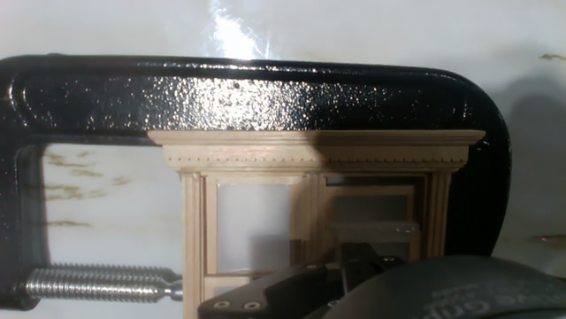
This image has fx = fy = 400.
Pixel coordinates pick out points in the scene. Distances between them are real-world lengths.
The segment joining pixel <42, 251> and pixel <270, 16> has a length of 7.2 in.
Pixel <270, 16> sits 8.5 in from the camera.
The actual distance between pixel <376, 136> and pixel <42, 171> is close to 7.2 in.
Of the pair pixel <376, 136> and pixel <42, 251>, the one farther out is pixel <42, 251>.
